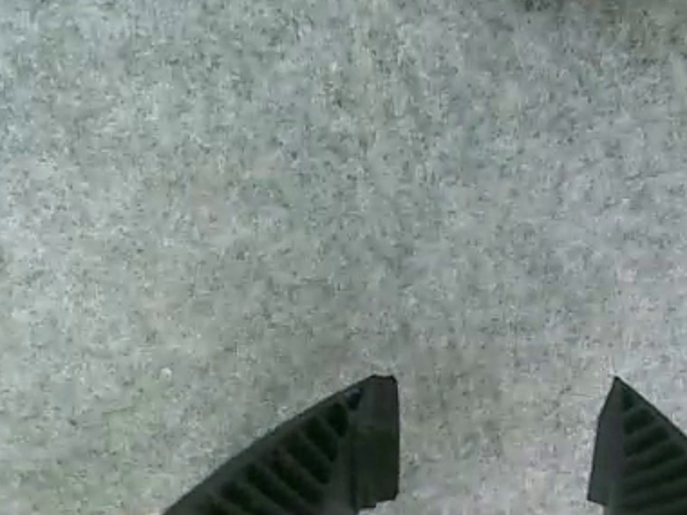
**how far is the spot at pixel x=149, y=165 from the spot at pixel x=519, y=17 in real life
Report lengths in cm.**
10.5

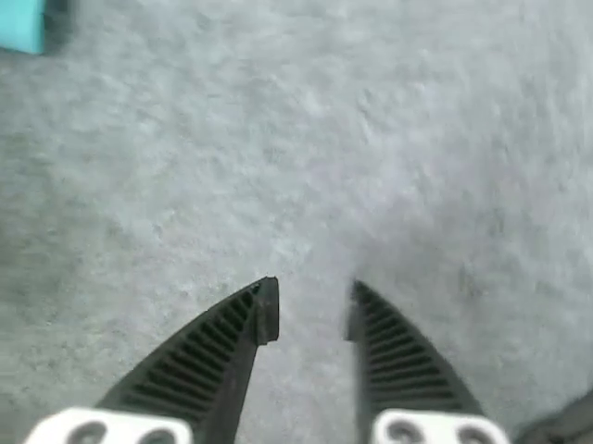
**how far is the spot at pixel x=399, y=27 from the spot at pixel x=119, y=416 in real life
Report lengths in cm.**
21.3

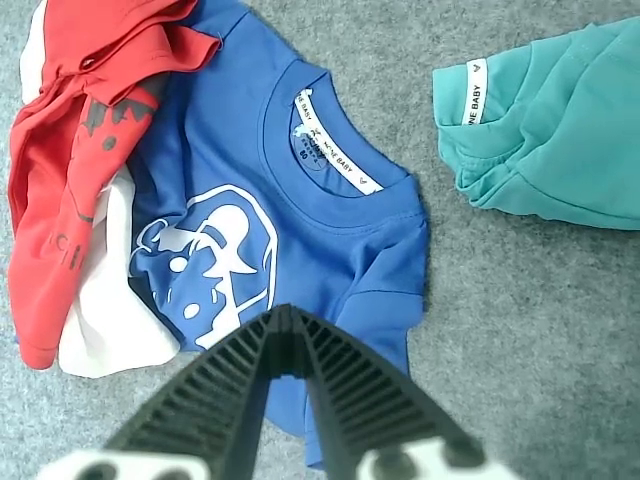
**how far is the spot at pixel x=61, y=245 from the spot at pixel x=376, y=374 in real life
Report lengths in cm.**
28.3

